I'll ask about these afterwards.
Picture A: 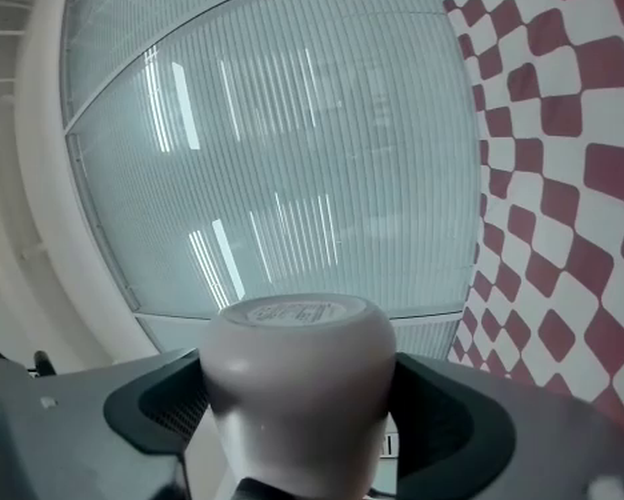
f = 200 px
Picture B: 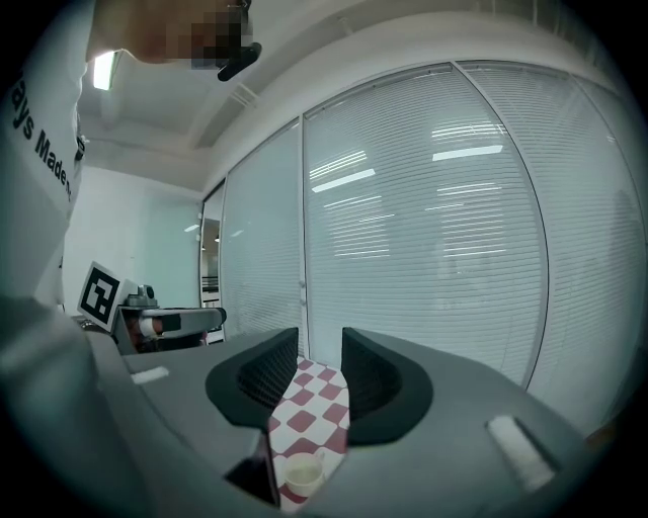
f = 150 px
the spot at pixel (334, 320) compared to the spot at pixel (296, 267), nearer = spot at pixel (334, 320)
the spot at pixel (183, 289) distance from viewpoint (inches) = 77.5
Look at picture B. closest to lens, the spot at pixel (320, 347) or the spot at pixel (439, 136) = spot at pixel (439, 136)
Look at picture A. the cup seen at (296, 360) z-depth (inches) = 2.4
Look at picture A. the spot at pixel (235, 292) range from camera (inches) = 30.2
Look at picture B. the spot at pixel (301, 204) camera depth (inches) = 34.9
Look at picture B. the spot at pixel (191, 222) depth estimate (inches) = 83.4
